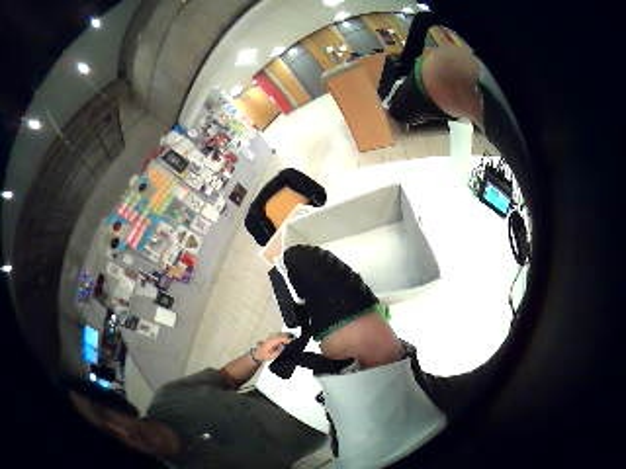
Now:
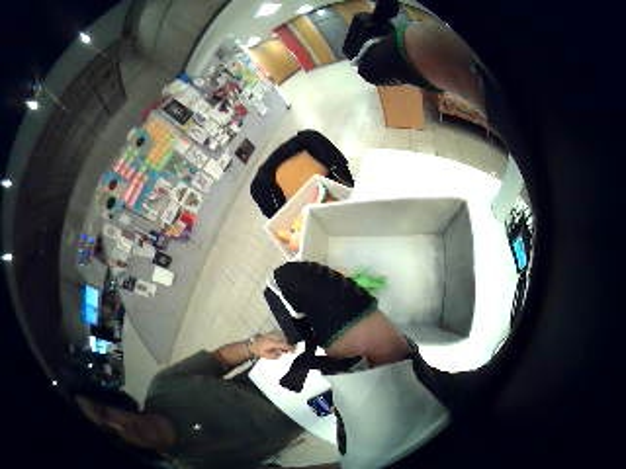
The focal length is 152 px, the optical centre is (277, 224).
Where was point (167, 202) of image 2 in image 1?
[168, 244]
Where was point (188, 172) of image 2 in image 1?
[187, 217]
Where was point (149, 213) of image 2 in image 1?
[152, 255]
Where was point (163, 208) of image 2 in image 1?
[165, 250]
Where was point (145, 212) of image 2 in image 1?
[148, 253]
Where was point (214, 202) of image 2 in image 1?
[213, 244]
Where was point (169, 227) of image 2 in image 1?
[170, 268]
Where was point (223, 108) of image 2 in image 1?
[216, 157]
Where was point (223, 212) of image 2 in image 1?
[222, 252]
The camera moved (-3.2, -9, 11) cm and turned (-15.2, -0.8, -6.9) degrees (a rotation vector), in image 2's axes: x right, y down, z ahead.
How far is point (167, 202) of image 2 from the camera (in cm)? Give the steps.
Match in image 1: (168, 244)
Lens distortion: too large to triangulate
Estimated depth ≈ 166.0 cm
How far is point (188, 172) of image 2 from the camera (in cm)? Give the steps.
Match in image 1: (187, 217)
Lens distortion: too large to triangulate
Estimated depth ≈ 179.7 cm
